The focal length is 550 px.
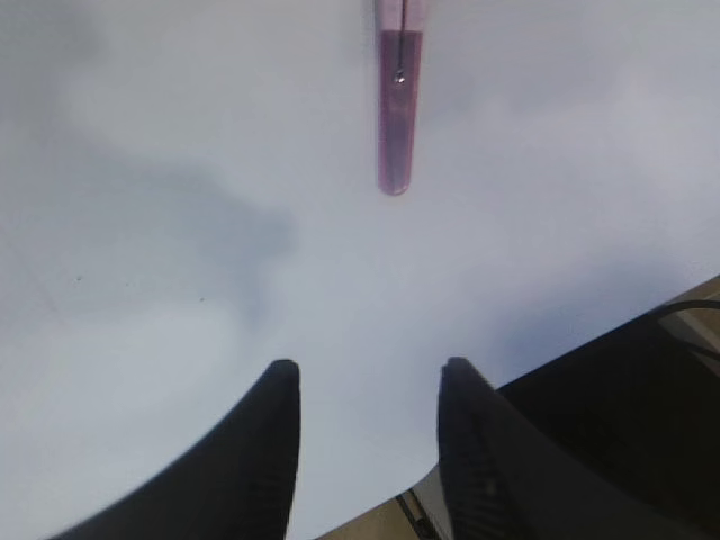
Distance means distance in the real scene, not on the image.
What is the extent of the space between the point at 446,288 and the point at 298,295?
70 millimetres

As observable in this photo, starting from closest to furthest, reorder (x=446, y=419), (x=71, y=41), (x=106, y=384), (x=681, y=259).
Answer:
(x=446, y=419)
(x=71, y=41)
(x=106, y=384)
(x=681, y=259)

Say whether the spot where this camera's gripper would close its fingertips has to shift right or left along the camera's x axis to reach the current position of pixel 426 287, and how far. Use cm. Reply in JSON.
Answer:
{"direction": "right", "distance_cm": 2.9}

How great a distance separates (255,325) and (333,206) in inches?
2.58

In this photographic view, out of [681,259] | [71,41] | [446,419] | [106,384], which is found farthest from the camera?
[681,259]

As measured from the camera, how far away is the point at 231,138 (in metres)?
0.24

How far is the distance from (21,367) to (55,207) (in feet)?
0.24

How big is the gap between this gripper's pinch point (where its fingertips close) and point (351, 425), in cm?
15.5

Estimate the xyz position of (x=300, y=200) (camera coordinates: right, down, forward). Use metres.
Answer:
(-0.027, -0.023, 0.250)

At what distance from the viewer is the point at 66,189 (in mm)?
238

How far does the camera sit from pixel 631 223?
26.9 cm

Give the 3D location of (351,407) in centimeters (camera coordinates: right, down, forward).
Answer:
(-0.4, 7.5, 26.5)

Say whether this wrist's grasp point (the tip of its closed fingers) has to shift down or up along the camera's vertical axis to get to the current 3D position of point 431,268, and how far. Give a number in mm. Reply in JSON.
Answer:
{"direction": "up", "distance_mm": 24}

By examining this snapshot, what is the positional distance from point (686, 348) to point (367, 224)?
15.89 inches

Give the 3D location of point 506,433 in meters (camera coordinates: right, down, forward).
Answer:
(0.023, 0.028, 0.087)

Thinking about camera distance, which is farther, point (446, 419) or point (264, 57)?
point (264, 57)

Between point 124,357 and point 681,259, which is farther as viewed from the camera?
point 681,259

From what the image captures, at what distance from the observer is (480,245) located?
26.2 centimetres

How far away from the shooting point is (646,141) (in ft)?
0.87

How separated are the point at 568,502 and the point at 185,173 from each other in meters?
0.21

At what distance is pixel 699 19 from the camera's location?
260mm

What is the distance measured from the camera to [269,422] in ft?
0.29

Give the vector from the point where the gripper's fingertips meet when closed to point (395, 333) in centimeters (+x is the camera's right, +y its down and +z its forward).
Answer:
(1.4, 0.7, 14.2)

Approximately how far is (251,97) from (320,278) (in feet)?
0.28

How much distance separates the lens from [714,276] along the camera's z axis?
278mm

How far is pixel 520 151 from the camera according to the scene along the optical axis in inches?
10.16
